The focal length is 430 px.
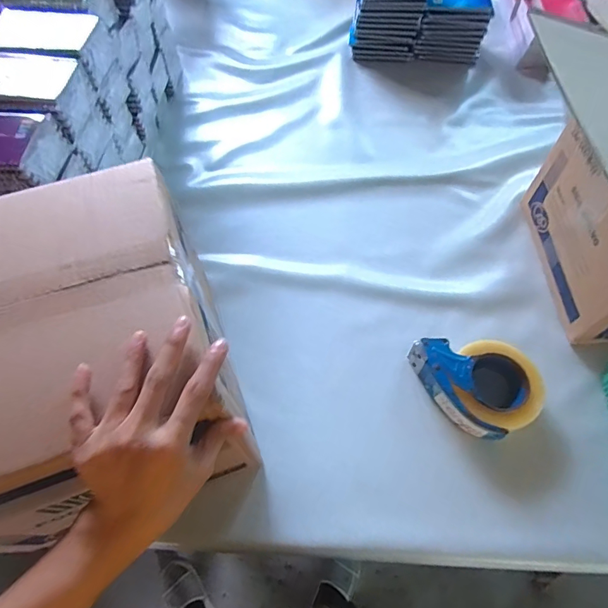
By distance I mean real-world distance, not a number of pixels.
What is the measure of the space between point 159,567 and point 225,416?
1.254 meters

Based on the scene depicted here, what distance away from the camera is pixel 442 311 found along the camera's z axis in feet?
2.324

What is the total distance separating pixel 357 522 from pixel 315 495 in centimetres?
6.4

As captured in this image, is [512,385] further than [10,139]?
Yes

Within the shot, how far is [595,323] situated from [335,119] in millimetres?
634

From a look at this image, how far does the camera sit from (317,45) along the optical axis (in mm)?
1080

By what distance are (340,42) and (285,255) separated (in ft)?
2.082

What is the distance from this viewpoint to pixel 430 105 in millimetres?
972

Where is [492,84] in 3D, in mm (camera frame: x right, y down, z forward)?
(436, -508, 1000)

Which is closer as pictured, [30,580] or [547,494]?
[30,580]

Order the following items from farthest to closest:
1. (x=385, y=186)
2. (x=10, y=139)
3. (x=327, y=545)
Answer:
1. (x=385, y=186)
2. (x=327, y=545)
3. (x=10, y=139)

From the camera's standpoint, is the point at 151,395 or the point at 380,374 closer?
the point at 151,395

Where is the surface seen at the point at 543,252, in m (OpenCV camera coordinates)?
(0.411, -0.089, 0.744)

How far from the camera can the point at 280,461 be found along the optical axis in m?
0.592

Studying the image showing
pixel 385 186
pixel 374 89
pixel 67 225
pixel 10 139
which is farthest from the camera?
pixel 374 89

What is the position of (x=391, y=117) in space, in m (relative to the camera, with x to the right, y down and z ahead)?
(0.190, -0.406, 0.940)

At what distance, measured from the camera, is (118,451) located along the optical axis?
0.940 feet

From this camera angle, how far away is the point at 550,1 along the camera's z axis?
97.5cm

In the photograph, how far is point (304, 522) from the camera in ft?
1.865

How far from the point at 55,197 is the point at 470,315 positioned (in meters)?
0.598

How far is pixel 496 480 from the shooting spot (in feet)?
1.878

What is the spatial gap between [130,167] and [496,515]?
0.603 meters

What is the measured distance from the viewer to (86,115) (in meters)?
0.592
